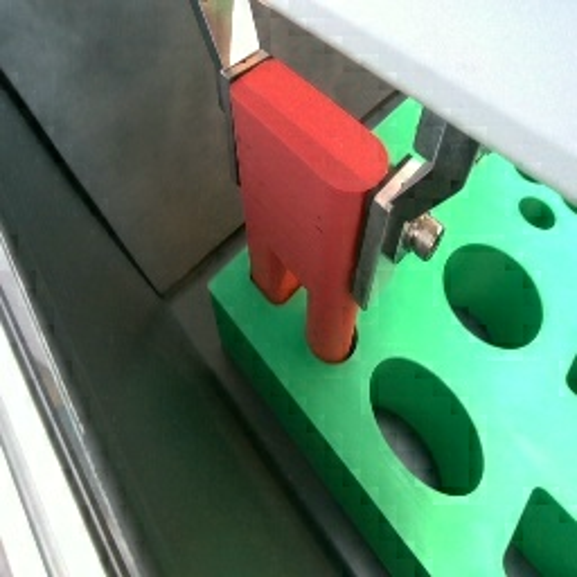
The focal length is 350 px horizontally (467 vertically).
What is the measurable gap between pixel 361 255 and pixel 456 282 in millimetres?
128

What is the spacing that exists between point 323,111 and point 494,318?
0.540 feet

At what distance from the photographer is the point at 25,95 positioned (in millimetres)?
199

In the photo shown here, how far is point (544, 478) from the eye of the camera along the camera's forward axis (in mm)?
148

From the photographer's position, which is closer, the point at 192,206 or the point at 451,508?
the point at 451,508

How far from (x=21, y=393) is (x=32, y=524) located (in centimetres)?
5.8

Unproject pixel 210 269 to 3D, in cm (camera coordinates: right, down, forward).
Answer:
(-5.2, -1.2, 25.9)

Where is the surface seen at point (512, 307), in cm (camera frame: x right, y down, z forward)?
(13.8, 0.8, 20.9)

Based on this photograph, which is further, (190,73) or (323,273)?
(190,73)

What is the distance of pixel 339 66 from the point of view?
311mm

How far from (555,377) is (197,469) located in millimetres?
171

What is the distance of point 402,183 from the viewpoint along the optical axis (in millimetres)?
111

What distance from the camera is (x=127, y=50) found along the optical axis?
22.2 cm

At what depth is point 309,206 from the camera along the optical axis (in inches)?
5.05

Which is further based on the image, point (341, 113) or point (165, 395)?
point (341, 113)

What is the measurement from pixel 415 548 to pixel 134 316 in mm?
129

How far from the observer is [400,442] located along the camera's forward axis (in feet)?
0.663

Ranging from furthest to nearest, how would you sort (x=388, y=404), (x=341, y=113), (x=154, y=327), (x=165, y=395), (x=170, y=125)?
1. (x=170, y=125)
2. (x=388, y=404)
3. (x=154, y=327)
4. (x=341, y=113)
5. (x=165, y=395)

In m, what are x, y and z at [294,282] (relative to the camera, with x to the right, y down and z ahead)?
(0.006, -0.003, 0.185)

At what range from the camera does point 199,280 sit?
0.255 metres

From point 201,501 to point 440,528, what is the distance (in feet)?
0.345

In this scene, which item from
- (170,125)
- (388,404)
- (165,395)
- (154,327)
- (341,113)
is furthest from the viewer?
(170,125)

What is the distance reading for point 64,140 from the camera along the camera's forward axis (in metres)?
0.208
